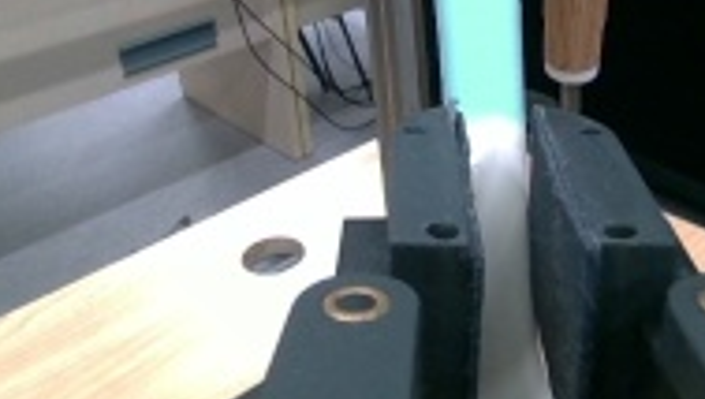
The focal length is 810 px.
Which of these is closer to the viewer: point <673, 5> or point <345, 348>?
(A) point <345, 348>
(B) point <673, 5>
A
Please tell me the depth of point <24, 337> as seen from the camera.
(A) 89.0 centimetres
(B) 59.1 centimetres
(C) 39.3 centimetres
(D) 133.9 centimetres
B
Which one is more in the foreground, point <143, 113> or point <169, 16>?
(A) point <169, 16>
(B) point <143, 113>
A
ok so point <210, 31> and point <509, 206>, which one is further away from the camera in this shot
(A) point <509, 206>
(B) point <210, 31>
B
